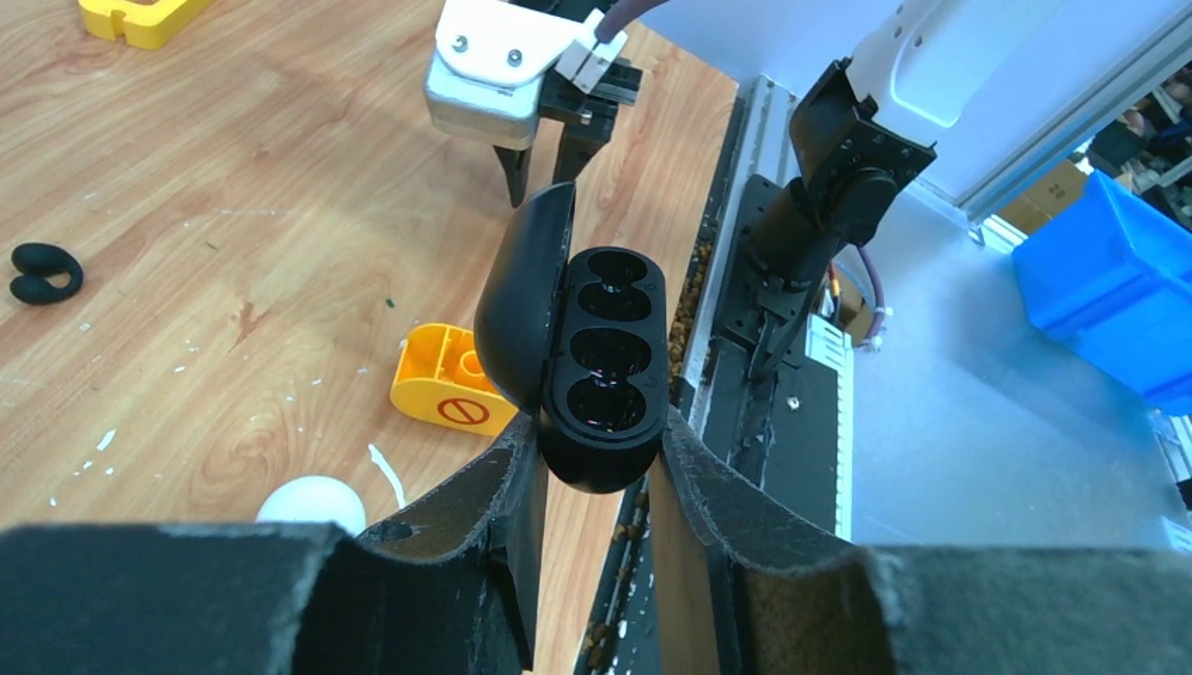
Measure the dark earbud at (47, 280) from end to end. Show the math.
Actual span ≈ 2.5 cm
Edges: (47, 245), (47, 304)
Span in the image = 304 - 245 = 59 px
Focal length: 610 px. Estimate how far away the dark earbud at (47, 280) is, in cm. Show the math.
Depth = focal length * actual span / span in the image = 610 * 2.5 / 59 = 25.8 cm
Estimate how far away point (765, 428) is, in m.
0.381
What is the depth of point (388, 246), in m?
0.341
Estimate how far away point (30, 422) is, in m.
0.227
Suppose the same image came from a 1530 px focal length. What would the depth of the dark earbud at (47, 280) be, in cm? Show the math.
Depth = focal length * actual span / span in the image = 1530 * 2.5 / 59 = 64.8 cm
